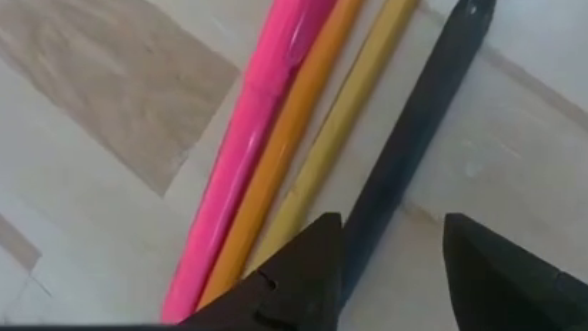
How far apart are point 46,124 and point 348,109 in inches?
4.09

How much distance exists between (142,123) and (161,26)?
0.030 metres

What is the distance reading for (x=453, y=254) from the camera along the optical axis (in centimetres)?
9.5

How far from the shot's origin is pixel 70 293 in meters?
0.163

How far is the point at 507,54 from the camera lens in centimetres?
11.0

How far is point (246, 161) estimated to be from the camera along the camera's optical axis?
0.428 feet

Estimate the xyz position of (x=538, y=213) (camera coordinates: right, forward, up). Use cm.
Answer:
(6.1, 11.0, -1.2)

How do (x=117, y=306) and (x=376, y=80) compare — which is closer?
(x=376, y=80)

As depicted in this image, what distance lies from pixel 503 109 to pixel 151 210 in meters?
0.108

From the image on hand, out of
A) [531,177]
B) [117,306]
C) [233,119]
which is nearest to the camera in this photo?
[531,177]

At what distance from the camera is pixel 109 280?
6.20 inches

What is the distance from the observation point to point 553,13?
0.345 feet

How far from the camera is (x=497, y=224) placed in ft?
0.372

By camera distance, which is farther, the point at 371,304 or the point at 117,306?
the point at 117,306

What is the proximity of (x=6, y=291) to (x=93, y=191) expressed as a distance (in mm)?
52

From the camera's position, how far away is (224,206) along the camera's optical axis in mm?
133

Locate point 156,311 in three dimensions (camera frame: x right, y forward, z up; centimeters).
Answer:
(-4.3, 15.2, -4.6)
